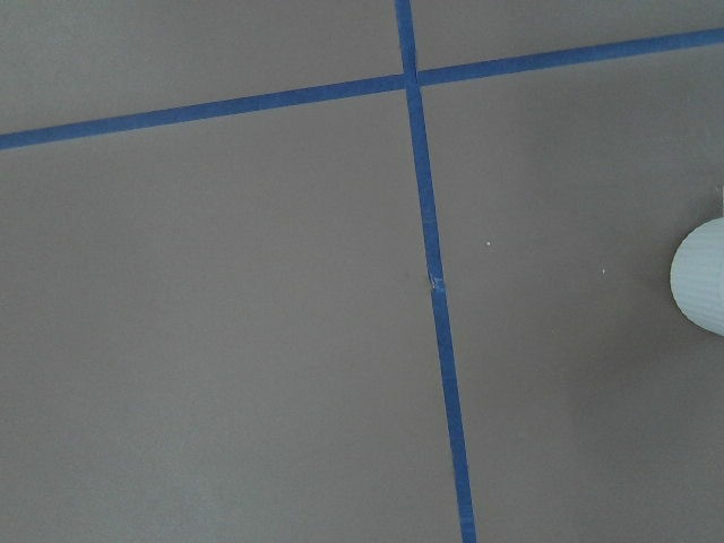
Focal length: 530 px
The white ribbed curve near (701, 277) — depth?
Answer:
12.5 in.
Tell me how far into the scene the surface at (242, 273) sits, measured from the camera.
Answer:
14.1 in.
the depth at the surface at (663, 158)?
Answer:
13.5 in.
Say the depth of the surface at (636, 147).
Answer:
13.5 in.
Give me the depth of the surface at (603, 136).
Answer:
13.5 in.
